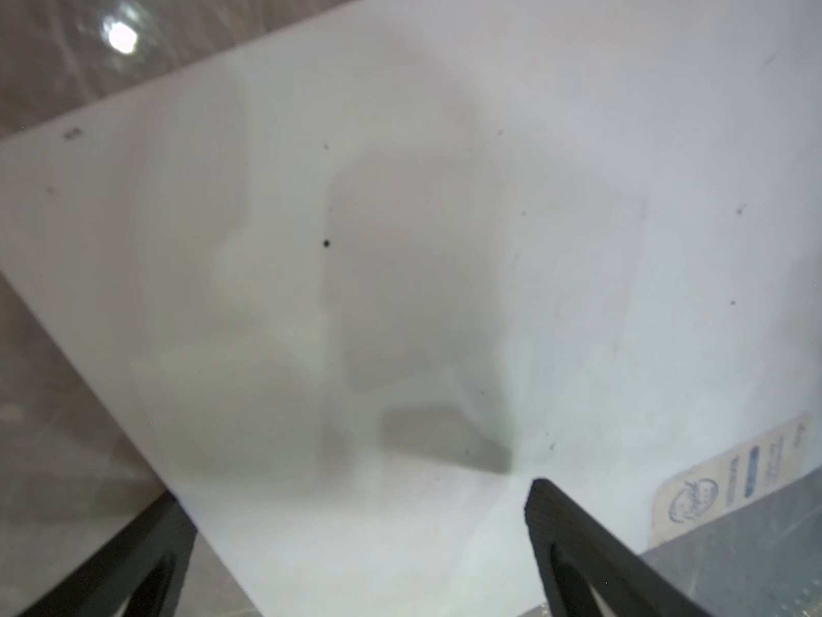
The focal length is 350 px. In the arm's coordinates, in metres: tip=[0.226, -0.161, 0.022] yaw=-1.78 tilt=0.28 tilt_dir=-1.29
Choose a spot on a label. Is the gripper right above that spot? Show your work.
Label: at (743, 474)
Where the gripper would land: (359, 476)
Gap right in the image ≈ 0.166 m
Gap up in the image ≈ -0.034 m
Image right, in the arm's axes = (cos(yaw), sin(yaw)) = (cos(-1.78), sin(-1.78)) = (-0.208, -0.978)
Image up, in the arm's axes = (-sin(yaw), cos(yaw)) = (0.978, -0.208)
Move = gap right × image right + gap up × image up = 0.166 × (-0.208, -0.978) + (-0.034) × (0.978, -0.208) = (-0.068, -0.155) m
New position = tip + move = (0.226, -0.161) + (-0.068, -0.155) = (0.158, -0.316) m
Length of the move = √((-0.068)² + (-0.155)²) = 0.169 m
Lined up (within 0.02 m)? 0.169 ≥ 0.02, so no
